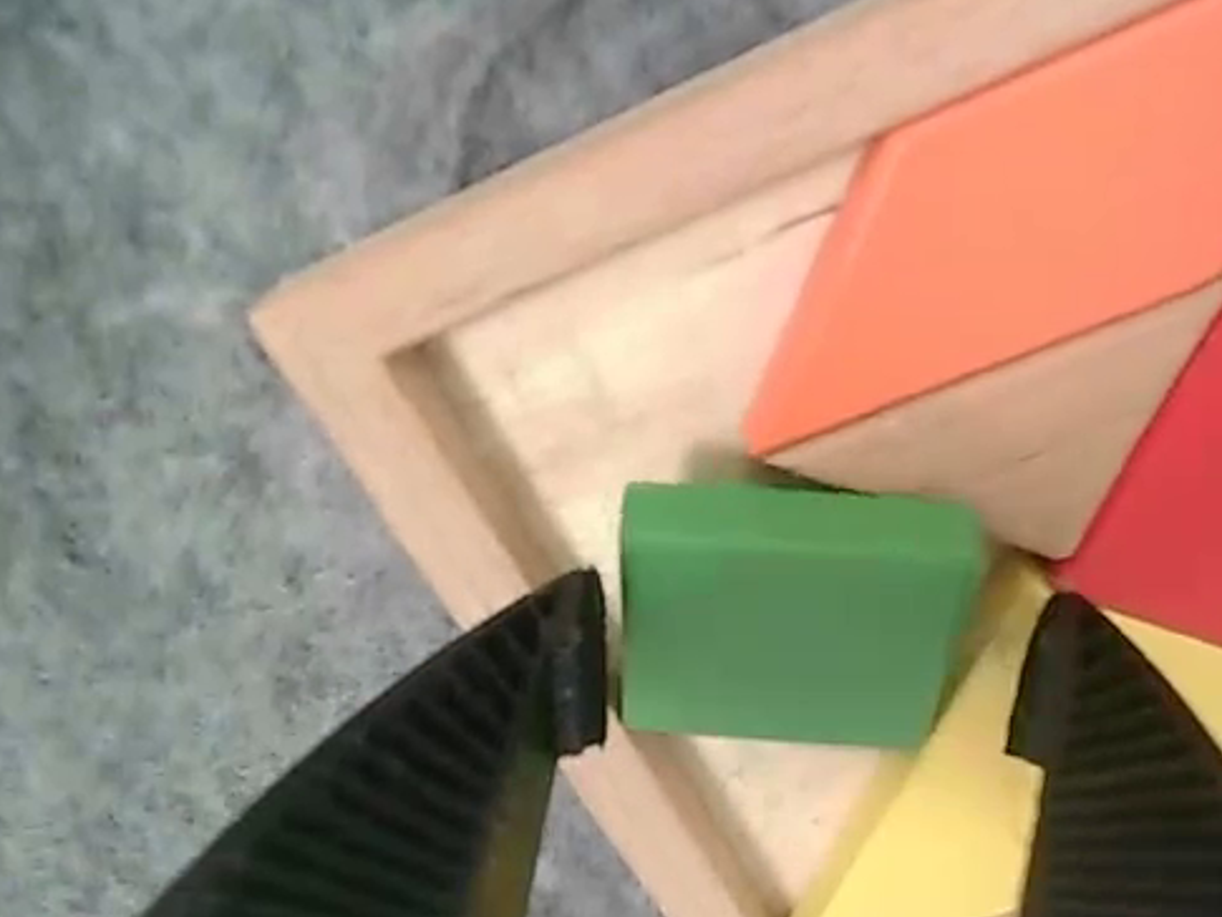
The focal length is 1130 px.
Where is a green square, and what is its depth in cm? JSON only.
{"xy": [802, 605], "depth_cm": 11.6}
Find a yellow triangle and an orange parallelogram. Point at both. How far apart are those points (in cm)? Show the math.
Yellow triangle: pixel (941, 835), depth ≈ 14.1 cm
Orange parallelogram: pixel (1036, 207), depth ≈ 10.4 cm
Gap in the image plane ≈ 7.0 cm
Depth gap = 14.1 - 10.4 = 3.7 cm
Distance = √(gap in the image plane² + depth gap²) = √(7.0² + 3.7²) = 7.9 cm
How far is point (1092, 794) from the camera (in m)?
0.094
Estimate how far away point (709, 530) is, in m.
0.113
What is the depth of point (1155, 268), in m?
0.106
